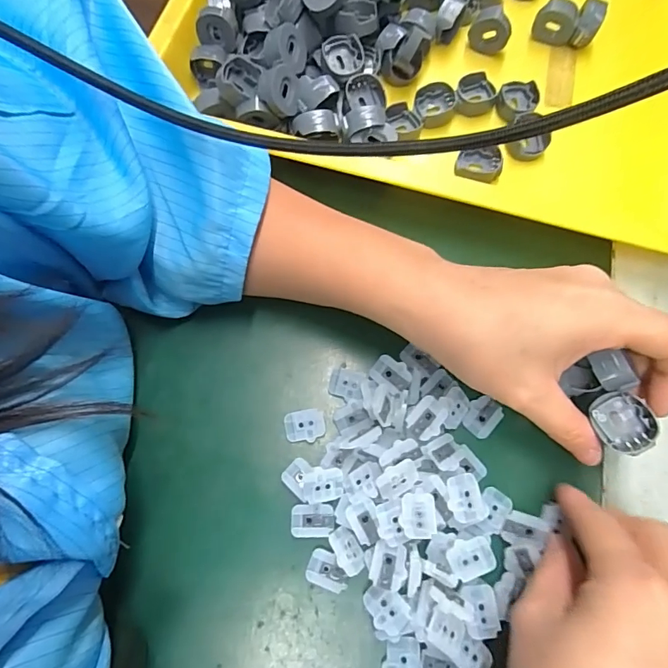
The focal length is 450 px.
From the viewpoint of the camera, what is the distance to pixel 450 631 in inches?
8.00

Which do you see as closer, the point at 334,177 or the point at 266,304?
the point at 266,304

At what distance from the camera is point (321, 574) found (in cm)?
22.0

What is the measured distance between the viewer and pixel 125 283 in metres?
0.230

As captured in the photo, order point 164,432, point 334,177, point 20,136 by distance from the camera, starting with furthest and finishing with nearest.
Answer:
point 334,177
point 164,432
point 20,136

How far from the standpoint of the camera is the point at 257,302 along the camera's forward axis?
0.263 metres

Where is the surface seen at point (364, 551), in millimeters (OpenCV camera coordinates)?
(15, 108, 223)

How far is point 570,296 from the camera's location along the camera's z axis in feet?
0.620

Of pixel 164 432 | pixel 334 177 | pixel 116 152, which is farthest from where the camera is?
pixel 334 177

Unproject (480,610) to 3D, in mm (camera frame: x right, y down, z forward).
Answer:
(68, 129, 211)

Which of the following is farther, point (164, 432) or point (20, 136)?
point (164, 432)

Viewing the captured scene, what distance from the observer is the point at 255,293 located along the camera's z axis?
0.255 metres

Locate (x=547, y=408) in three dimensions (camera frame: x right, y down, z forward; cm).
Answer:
(9.6, 3.4, 20.4)

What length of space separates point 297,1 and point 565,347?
0.264m

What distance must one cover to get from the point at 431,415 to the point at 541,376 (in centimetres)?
5.9

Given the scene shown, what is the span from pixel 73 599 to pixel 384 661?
13.9cm

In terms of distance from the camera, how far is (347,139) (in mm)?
275

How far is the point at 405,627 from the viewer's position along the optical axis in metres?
0.209

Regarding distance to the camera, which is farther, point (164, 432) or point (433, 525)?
point (164, 432)

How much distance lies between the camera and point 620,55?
334 mm

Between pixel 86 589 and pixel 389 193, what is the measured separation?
0.268 m

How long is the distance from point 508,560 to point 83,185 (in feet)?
0.855

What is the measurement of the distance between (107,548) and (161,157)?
174 mm
